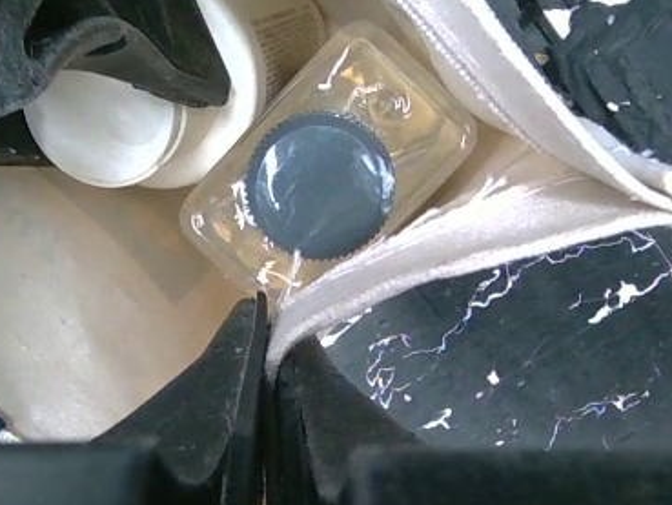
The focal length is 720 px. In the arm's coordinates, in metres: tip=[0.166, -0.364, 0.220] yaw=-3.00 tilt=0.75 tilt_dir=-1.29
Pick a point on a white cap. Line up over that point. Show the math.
White cap: at (102, 130)
Where the gripper would land: (334, 219)
Gap right in the image: about -0.052 m
Gap up in the image: about 0.041 m
Image right, in the arm's axes = (cos(yaw), sin(yaw)) = (cos(-3.00), sin(-3.00)) = (-0.990, -0.141)
Image up, in the arm's axes = (-sin(yaw), cos(yaw)) = (0.141, -0.990)
Move = gap right * image right + gap up * image up = -0.052 * (-0.990, -0.141) + 0.041 * (0.141, -0.990) = (0.057, -0.033) m
Target = tip + move = (0.166, -0.364) + (0.057, -0.033) = (0.223, -0.397) m
Length of the move = sqrt(0.057^2 + (-0.033)^2) = 0.066 m
Already lined up (within 0.02 m)? 0.066 >= 0.02, so no
